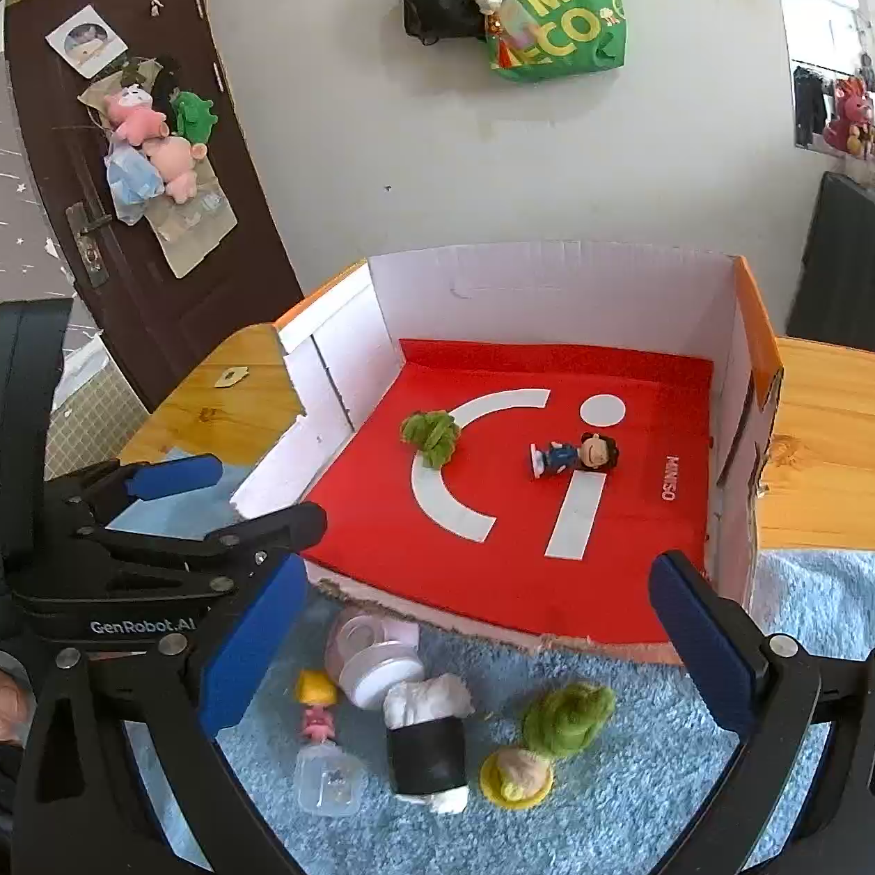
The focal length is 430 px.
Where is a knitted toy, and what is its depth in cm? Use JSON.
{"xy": [434, 431], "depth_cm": 27.8}
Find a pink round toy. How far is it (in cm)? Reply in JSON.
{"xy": [174, 159], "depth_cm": 81.1}
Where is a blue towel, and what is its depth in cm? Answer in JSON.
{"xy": [642, 771], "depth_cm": 12.9}
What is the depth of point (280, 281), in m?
1.498
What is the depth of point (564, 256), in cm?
26.7
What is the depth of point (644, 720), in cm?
14.7
